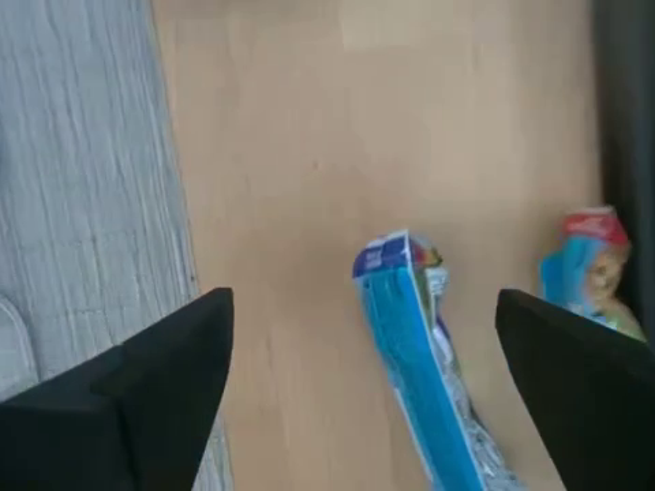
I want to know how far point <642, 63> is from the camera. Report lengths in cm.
14.9 cm
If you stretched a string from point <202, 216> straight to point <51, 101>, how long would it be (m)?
0.076 m
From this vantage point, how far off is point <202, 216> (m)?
0.178 m
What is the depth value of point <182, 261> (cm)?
18.0 cm
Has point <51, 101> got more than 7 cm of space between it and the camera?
yes
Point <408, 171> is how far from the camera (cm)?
17.5 cm
